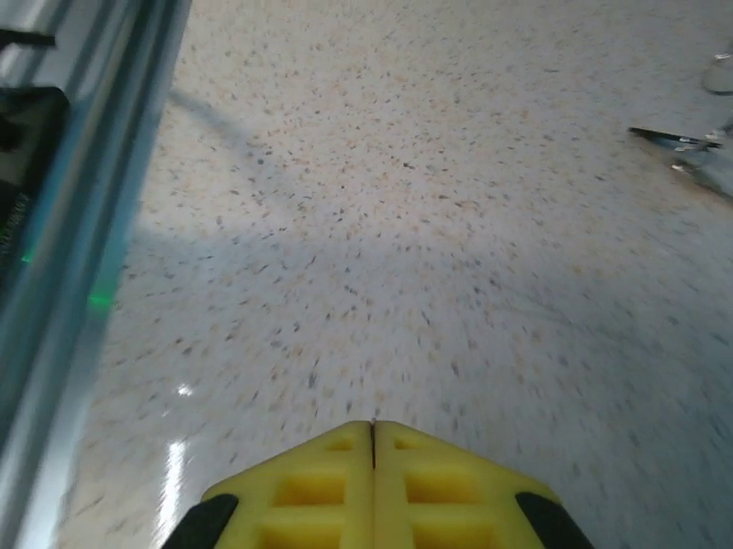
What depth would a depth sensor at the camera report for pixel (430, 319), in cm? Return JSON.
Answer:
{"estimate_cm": 18.9}
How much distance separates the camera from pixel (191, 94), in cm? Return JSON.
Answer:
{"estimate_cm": 26.1}
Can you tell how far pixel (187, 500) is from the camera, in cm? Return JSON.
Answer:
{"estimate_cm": 15.5}
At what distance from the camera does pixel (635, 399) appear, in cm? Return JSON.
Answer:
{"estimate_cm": 17.2}
